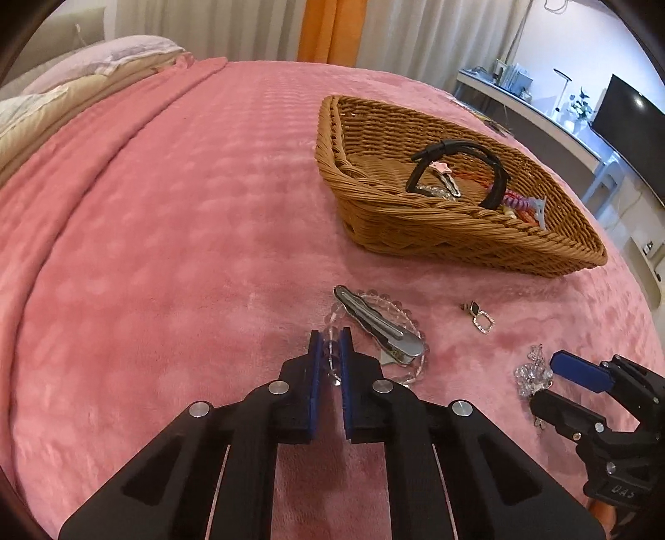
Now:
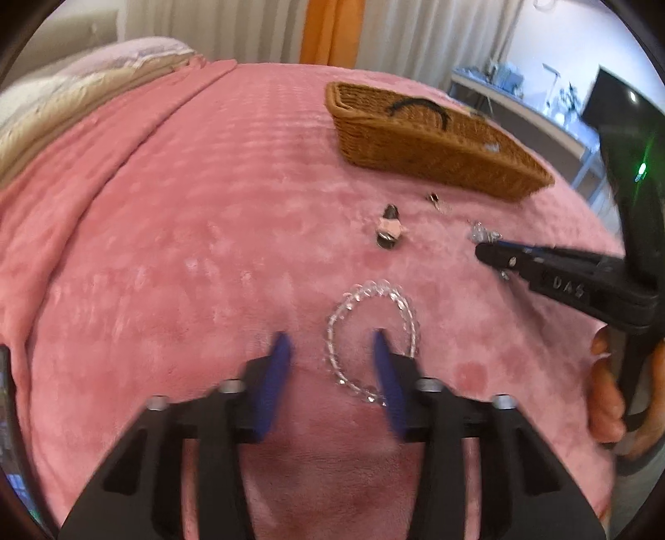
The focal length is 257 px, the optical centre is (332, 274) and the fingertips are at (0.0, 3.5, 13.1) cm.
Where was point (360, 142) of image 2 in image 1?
[376, 227]
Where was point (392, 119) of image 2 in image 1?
[430, 204]
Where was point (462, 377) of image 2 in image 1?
out of view
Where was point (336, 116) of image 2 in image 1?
[337, 188]
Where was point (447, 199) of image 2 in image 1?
[488, 302]
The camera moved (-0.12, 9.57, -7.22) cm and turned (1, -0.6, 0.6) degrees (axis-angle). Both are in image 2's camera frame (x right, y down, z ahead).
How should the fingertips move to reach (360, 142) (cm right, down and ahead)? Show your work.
Match in image 1: (376, 227)
Lens distortion: too large to triangulate
Depth ~ 20.8 cm
Right of the camera ~ 2.5 cm
Down from the camera ~ -11.9 cm
Offset = (right, down, depth) - fingertips = (2.5, -11.9, 20.8) - (0.0, 3.5, 13.1) = (2.5, -15.4, 7.7) cm
Would the fingertips close on that exact spot? no
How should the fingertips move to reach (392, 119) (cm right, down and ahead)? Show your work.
Match in image 1: (430, 204)
Lens distortion: too large to triangulate
Depth ~ 17.7 cm
Right of the camera ~ 4.9 cm
Down from the camera ~ -12.7 cm
Offset = (right, down, depth) - fingertips = (4.9, -12.7, 17.7) - (0.0, 3.5, 13.1) = (4.9, -16.2, 4.6) cm
Would the fingertips close on that exact spot? no
